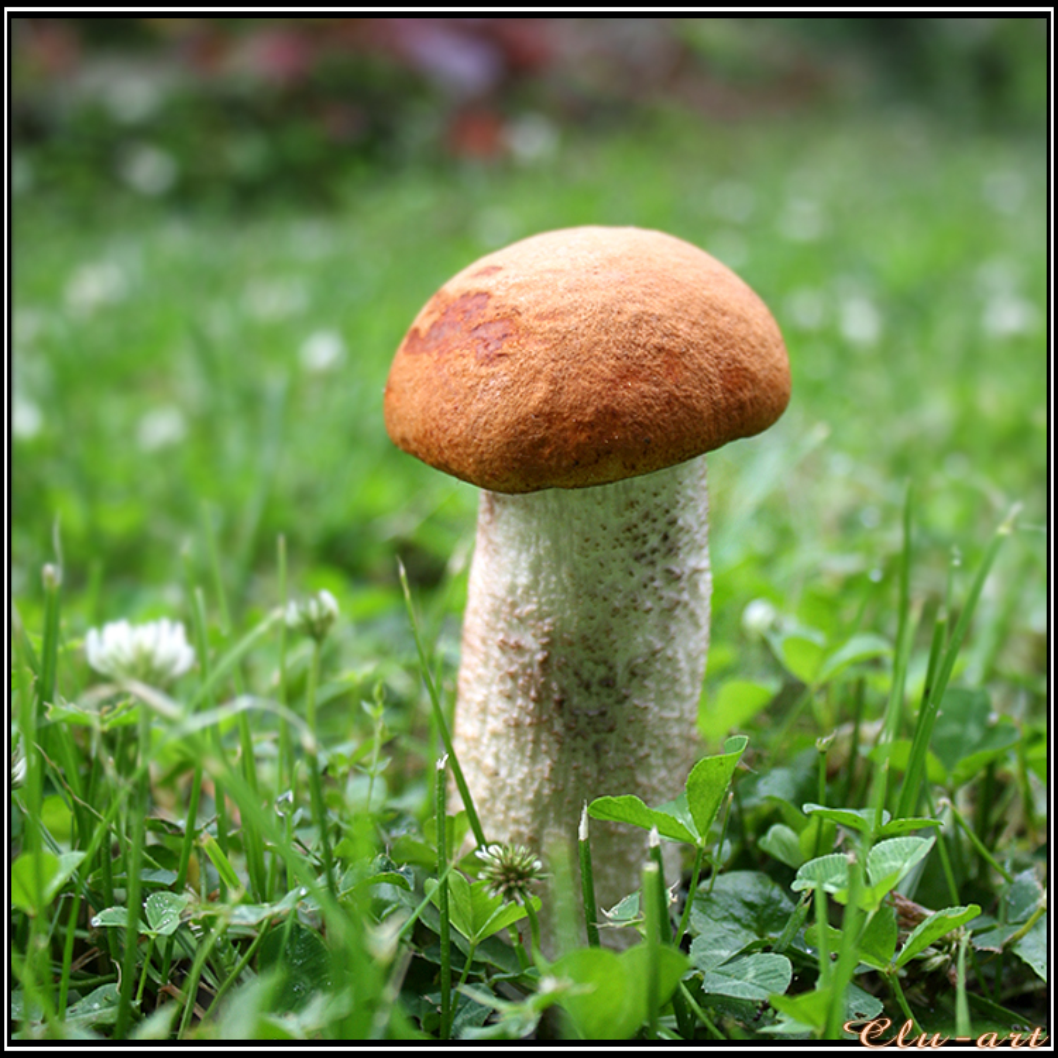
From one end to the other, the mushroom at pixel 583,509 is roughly 125 millimetres.
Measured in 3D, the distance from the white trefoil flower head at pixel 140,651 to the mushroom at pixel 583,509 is 92 millimetres.
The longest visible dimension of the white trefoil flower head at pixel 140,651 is 21 millimetres.
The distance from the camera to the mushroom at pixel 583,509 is 273 millimetres.
